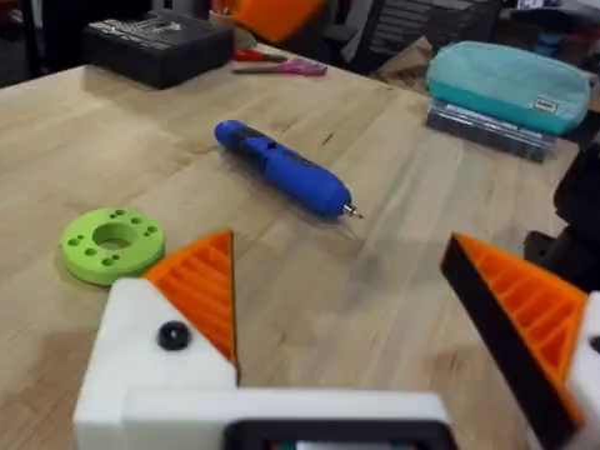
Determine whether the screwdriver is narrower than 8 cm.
Yes
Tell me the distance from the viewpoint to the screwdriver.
The screwdriver sits about 50.4 cm away.
